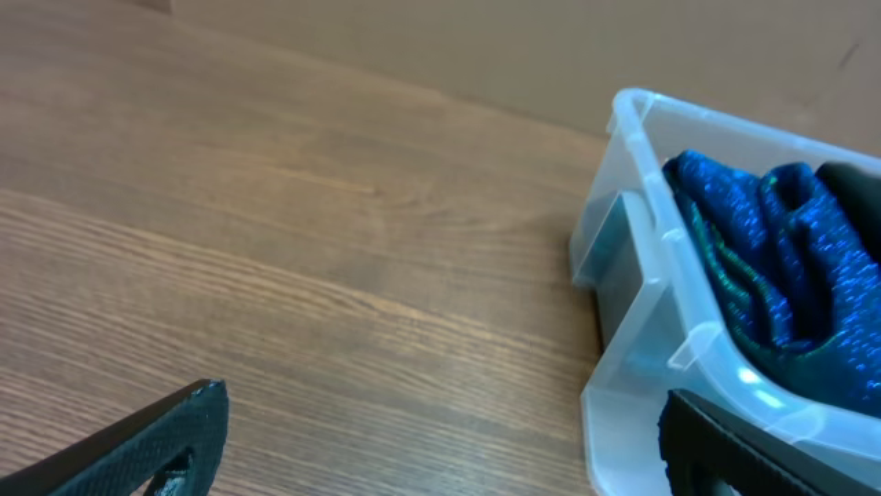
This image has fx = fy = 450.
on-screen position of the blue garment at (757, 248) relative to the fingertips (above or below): above
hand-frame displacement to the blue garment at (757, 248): right: 7.3 in, down: 1.7 in, forward: 6.5 in
